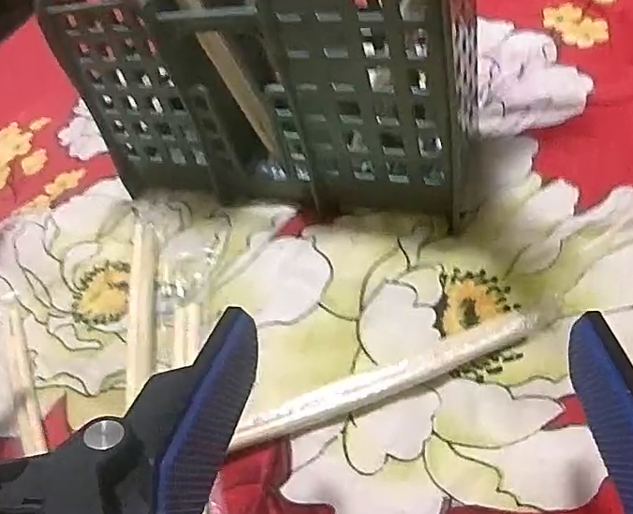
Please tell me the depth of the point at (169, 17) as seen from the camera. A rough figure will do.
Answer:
Around 194 mm
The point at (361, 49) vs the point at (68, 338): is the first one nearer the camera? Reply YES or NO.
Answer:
YES
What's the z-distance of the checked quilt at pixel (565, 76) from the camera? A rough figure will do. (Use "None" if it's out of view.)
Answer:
None
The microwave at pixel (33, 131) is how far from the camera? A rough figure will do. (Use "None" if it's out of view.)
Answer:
None
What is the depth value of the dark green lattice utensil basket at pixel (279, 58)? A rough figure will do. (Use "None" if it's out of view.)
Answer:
Around 191 mm
